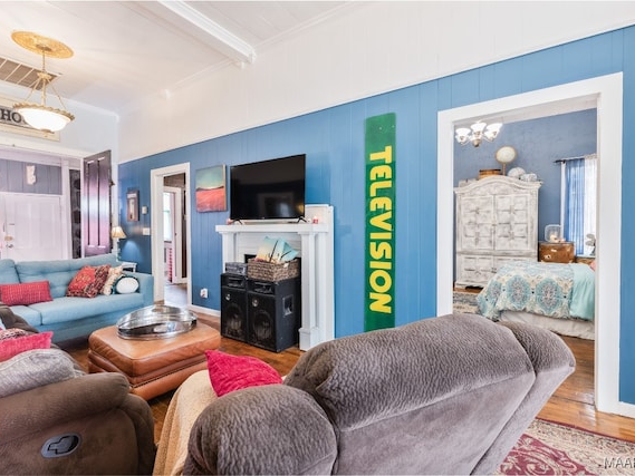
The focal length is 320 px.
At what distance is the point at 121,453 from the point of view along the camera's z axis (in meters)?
1.12

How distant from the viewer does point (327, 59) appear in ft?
10.9

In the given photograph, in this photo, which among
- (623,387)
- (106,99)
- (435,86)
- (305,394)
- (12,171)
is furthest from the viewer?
(12,171)

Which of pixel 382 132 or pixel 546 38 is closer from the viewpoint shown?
pixel 546 38

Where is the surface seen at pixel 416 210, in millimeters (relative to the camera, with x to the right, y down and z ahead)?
(865, -243, 2803)

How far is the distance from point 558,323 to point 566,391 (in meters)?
1.41

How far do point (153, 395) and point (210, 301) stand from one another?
8.28 ft

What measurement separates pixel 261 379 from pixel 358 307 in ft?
7.73

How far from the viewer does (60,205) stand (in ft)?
23.5

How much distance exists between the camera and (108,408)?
1.11 metres

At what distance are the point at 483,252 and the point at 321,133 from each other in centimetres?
403

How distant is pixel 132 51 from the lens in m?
3.84

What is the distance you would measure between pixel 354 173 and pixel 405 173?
532 mm

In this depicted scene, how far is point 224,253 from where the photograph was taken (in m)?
4.01

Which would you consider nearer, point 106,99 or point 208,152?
point 208,152

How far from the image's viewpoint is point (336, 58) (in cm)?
325

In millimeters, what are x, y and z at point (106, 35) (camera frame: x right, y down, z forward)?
(-2278, -2194, 3482)

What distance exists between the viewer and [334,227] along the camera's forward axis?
10.9 ft

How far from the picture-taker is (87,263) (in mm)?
3788

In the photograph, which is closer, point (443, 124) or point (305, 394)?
point (305, 394)

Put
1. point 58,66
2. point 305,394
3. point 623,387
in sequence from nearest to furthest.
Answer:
point 305,394, point 623,387, point 58,66

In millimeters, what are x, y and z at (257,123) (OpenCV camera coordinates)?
(-727, -1388, 3888)

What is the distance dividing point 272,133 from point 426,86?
5.86 ft
